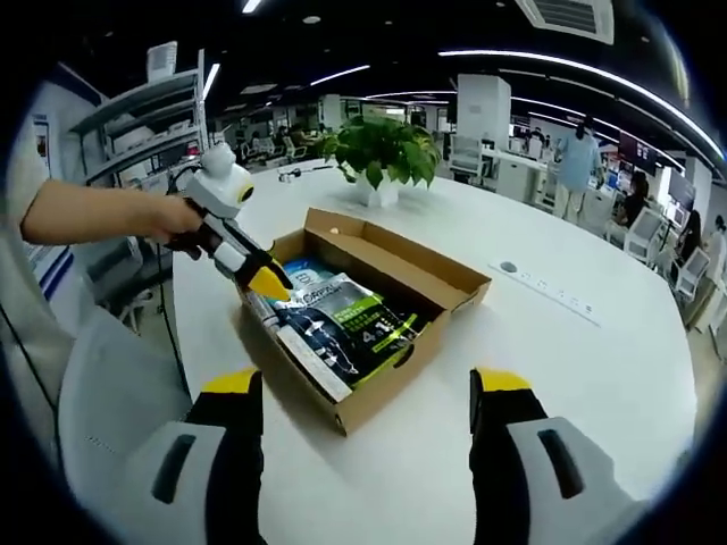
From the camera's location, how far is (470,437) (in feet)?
0.634

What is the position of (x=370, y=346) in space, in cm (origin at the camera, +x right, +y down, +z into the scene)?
(0.6, 8.0, 23.7)

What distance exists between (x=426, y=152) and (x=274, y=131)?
6.595m

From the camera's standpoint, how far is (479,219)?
0.664 metres

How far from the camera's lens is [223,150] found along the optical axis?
8.36 inches

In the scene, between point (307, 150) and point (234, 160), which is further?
point (307, 150)

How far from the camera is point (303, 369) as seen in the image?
21.8 cm

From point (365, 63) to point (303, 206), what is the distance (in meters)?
5.477

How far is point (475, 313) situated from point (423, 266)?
13.0cm

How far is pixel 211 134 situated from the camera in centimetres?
470.9

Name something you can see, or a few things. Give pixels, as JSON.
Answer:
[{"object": "bench", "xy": [591, 363]}]

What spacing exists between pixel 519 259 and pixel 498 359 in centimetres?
30.7

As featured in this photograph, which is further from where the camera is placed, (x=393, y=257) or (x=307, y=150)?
(x=307, y=150)

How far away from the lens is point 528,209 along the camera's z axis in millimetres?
763

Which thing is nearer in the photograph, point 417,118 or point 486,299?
point 486,299

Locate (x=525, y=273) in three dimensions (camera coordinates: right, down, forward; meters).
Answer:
(0.345, 0.010, 0.431)

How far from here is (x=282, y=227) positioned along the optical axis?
64.8cm

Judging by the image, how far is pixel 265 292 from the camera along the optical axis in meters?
0.265
